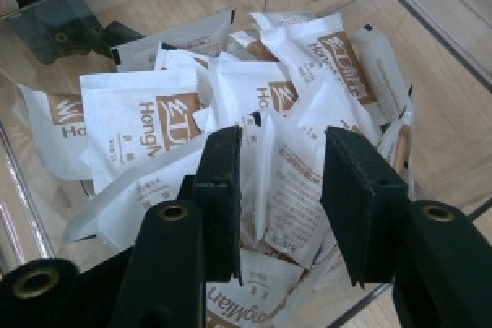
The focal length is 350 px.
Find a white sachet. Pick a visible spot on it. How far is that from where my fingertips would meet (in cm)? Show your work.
Where the fingertips would meet: pixel (280, 153), depth: about 11.2 cm
White sachet: pixel (142, 104), depth: about 15.1 cm
Ahead = object depth - fingertip depth = 15.1 - 11.2 = 3.9 cm
Right of the fingertips: about -5.6 cm
Down from the fingertips: about -1.9 cm
Total distance = sqrt(ahead^2 + right^2 + down^2) = sqrt(3.9^2 + (-5.6)^2 + (-1.9)^2) = 7.1 cm
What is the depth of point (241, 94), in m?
0.156
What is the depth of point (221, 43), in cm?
19.7
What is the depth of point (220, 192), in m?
0.073
